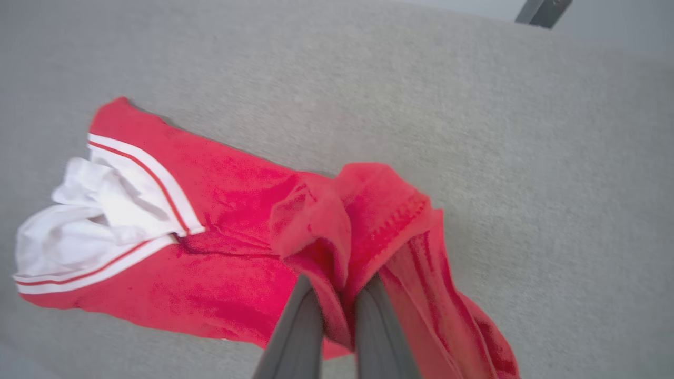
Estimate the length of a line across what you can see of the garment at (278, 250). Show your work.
Real size ≈ 14.1 cm
Endpoints: (260, 346), (294, 171)
Size in the image = √((294 - 260)² + (346 - 171)²) = 178 px
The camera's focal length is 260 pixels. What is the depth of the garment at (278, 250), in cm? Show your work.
Distance = focal length · real size / size in the image = 260 · 14.1 / 178 = 20.6 cm
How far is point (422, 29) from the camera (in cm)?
27.5
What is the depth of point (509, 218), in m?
0.21
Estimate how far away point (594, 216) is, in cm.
20.9
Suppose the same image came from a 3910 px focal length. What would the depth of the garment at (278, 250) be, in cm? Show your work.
Distance = focal length · real size / size in the image = 3910 · 14.1 / 178 = 309.7 cm
